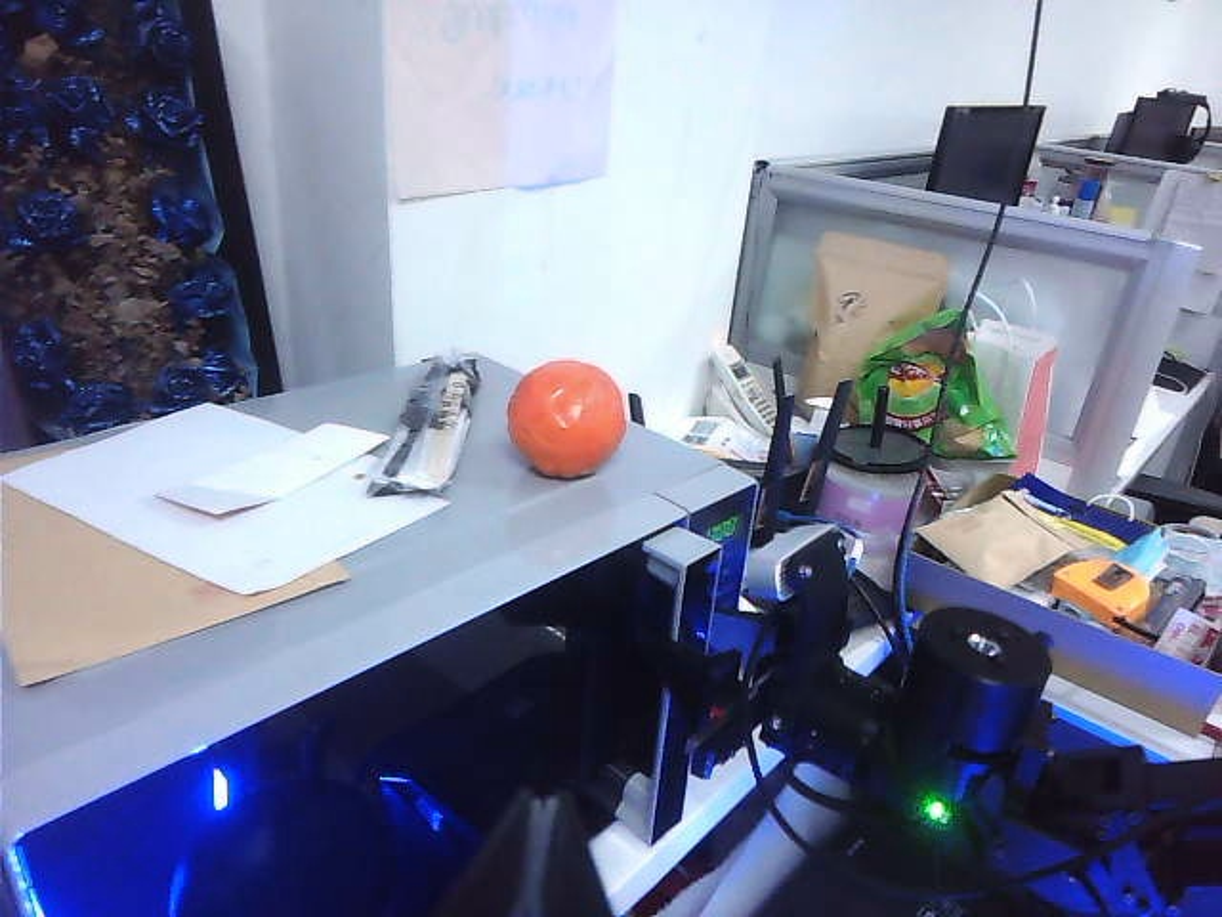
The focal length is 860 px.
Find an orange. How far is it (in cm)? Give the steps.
Pixel: (568, 419)
Opposite edges: (508, 419), (627, 419)
Apparent size = 627 - 508 = 119 px
Real size ≈ 7.5 cm
Distance = focal length × real size / apparent size = 860 × 7.5 / 119 = 54.2 cm
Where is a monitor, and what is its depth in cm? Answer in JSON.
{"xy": [984, 151], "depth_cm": 162.7}
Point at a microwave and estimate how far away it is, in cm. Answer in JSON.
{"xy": [289, 633], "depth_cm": 40.0}
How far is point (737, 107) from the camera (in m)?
1.114
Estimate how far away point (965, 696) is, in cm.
38.9
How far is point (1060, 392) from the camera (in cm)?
117.2
